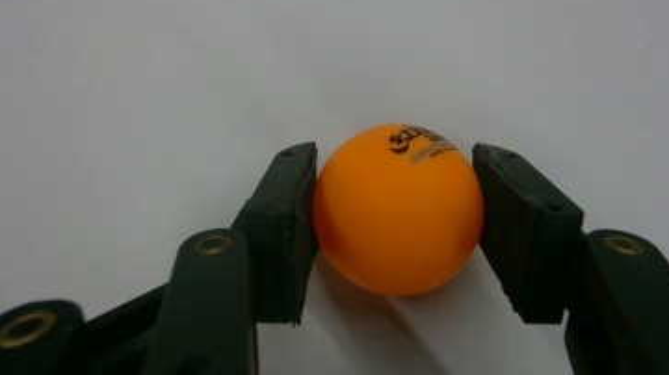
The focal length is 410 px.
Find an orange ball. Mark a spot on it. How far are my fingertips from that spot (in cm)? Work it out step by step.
Where the fingertips would meet: pixel (393, 175), depth ≈ 11.2 cm
Orange ball: pixel (396, 195), depth ≈ 6.4 cm
Forward = object depth − fingertip depth = 6.4 − 11.2 = -4.8 cm
Right of the fingertips ≈ -0.3 cm
Down from the fingertips ≈ 0.0 cm
Total distance = √(forward² + right² + down²) = √((-4.8)² + (-0.3)² + 0.0²) = 4.8 cm
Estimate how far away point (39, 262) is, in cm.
10.4
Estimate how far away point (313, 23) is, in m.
0.14
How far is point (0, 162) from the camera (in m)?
0.11
